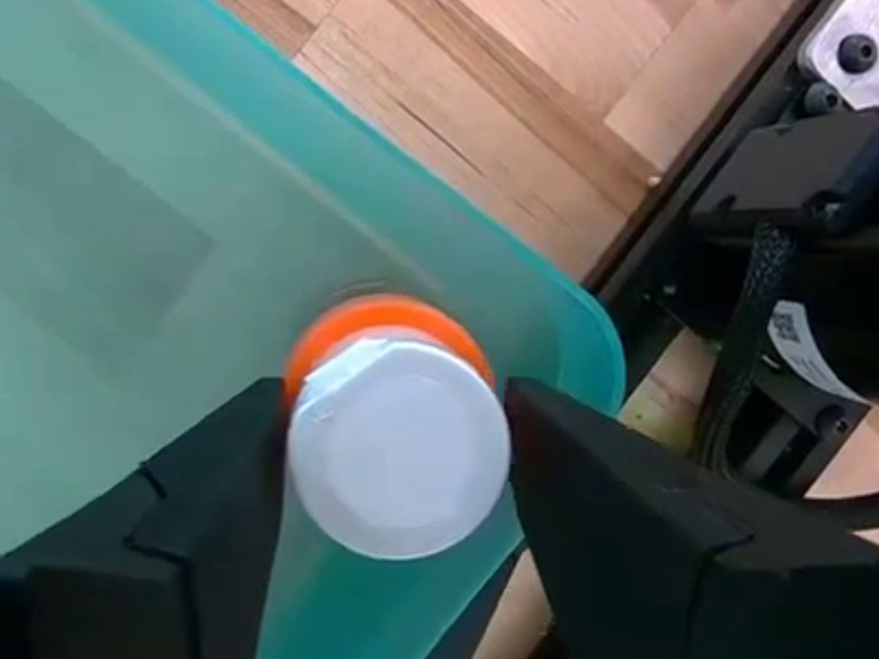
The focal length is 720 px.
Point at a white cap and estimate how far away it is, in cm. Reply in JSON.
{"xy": [397, 430], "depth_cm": 9.0}
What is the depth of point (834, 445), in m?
0.182
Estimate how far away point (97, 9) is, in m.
0.175
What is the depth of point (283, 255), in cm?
18.4
